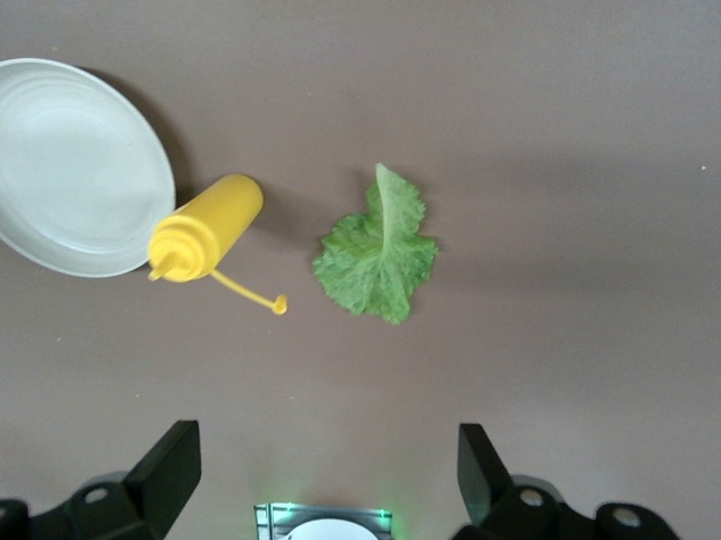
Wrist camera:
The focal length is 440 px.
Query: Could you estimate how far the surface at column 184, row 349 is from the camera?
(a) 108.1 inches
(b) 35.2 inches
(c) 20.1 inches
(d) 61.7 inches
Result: c
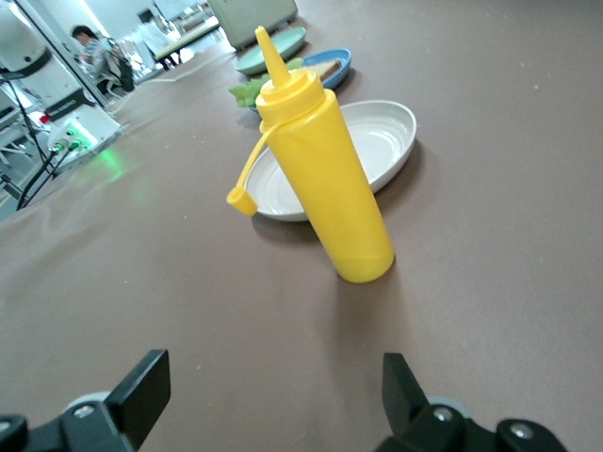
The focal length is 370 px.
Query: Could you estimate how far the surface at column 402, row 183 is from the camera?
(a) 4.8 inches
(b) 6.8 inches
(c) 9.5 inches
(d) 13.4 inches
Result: d
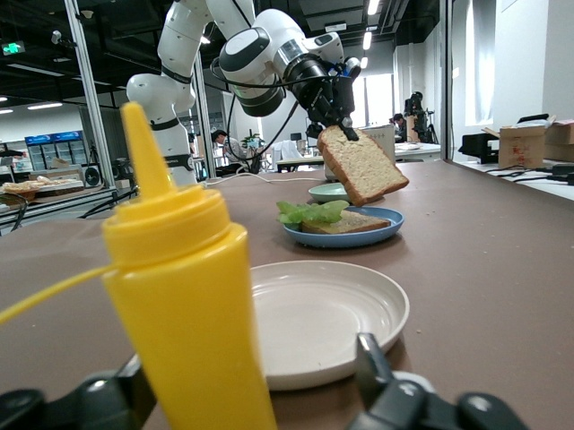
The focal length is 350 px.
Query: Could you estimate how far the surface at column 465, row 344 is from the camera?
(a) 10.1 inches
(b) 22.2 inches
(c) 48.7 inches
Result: a
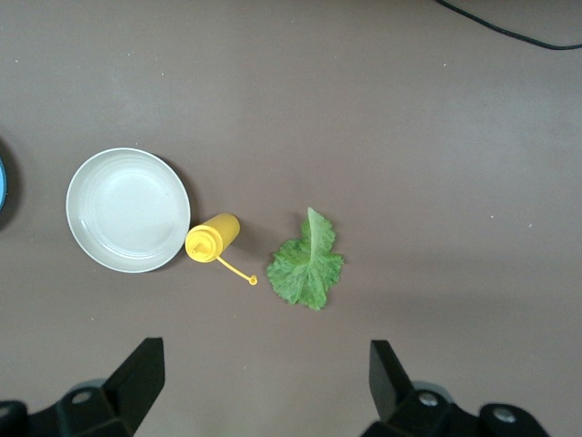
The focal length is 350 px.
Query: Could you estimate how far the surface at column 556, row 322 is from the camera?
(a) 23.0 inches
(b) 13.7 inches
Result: a
